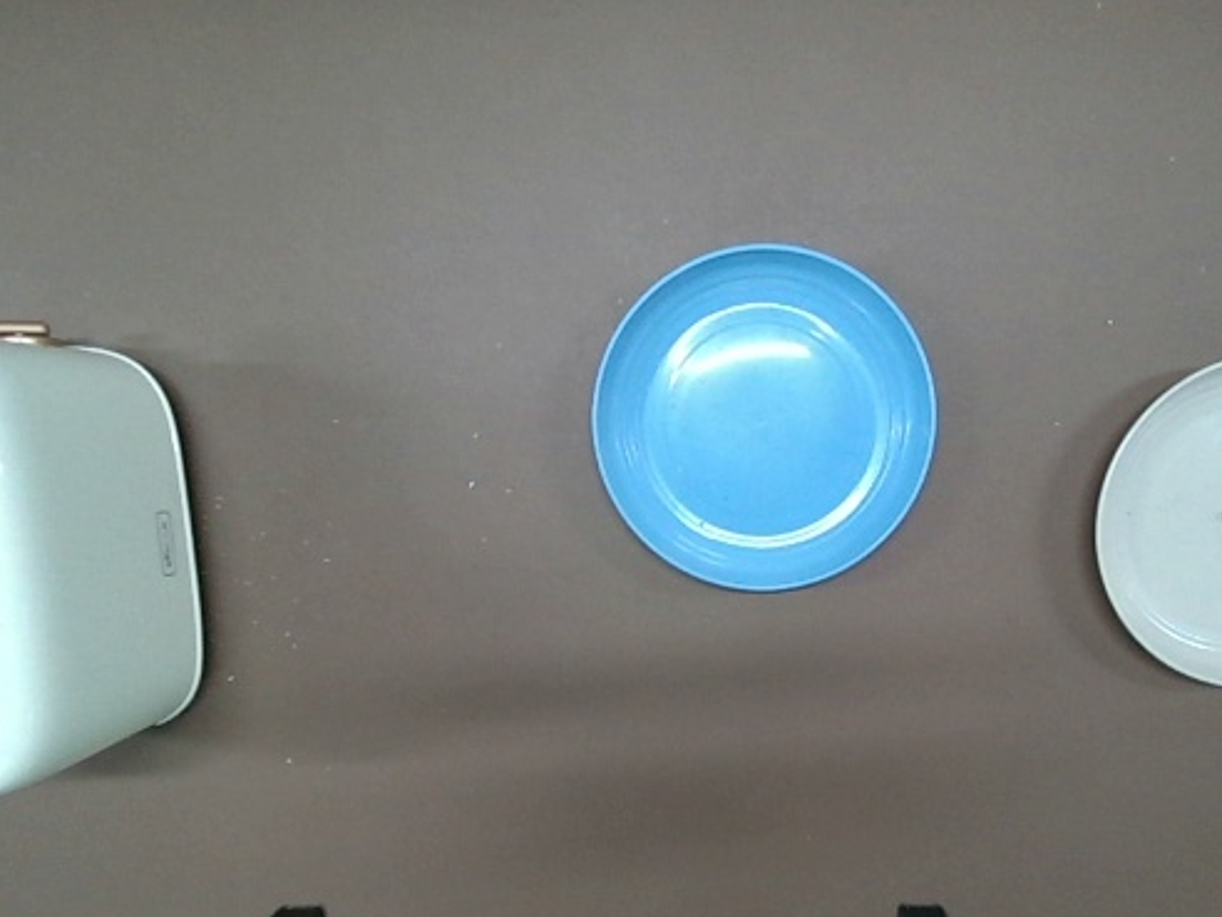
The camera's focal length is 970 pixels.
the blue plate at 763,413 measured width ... 20 centimeters
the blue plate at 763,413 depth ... 57 centimeters
